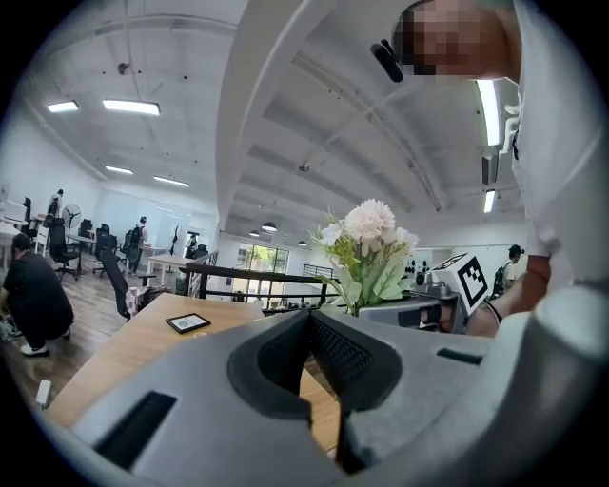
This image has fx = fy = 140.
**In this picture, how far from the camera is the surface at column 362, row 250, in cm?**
17.8

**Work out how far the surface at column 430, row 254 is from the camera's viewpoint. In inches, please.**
199.7

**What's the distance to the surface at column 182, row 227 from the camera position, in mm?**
4131

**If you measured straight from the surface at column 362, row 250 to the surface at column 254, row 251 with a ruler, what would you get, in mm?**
6176

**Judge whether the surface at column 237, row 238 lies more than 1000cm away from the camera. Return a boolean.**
False

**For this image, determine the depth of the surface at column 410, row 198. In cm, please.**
408.2

